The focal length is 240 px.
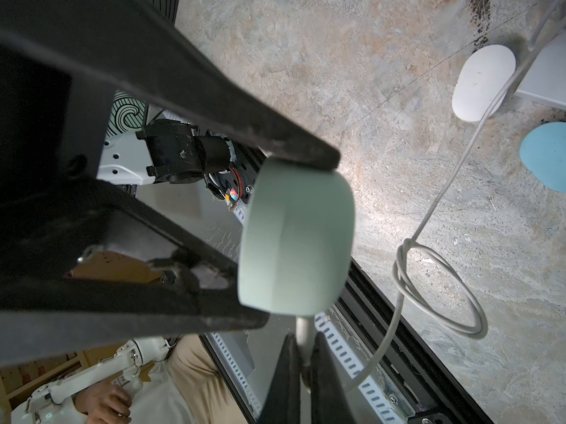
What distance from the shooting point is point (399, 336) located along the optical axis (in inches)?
12.82

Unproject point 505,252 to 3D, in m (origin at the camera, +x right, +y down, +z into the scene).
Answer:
(0.234, 0.039, 0.232)

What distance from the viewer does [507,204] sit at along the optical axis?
0.223 metres

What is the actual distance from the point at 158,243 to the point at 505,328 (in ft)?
1.145

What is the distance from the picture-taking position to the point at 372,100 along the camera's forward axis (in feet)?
0.933

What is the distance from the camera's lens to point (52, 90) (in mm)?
74

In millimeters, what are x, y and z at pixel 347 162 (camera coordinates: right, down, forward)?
(91, -64, 323)

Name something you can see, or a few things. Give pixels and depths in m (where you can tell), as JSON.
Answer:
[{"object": "white cable", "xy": [433, 206]}, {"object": "desk", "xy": [377, 110], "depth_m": 0.283}]

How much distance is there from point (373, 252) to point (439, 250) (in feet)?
0.268

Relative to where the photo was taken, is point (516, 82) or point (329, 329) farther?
point (329, 329)

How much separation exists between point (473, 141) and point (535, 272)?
0.139 m

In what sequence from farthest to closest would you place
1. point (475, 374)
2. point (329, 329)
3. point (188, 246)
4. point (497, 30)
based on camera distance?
point (329, 329) → point (475, 374) → point (497, 30) → point (188, 246)

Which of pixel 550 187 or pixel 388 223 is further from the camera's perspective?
pixel 388 223

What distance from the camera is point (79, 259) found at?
8.6 centimetres

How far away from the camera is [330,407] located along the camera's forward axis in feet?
0.200

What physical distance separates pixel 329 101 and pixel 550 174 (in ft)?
0.788

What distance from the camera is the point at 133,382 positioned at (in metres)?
0.894

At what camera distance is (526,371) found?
242 millimetres
